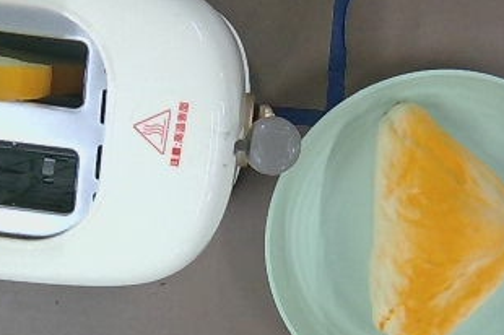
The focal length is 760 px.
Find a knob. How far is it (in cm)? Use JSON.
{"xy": [275, 147], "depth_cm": 31.3}
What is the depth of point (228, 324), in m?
0.467
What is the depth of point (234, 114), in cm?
29.6
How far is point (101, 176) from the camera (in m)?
0.293
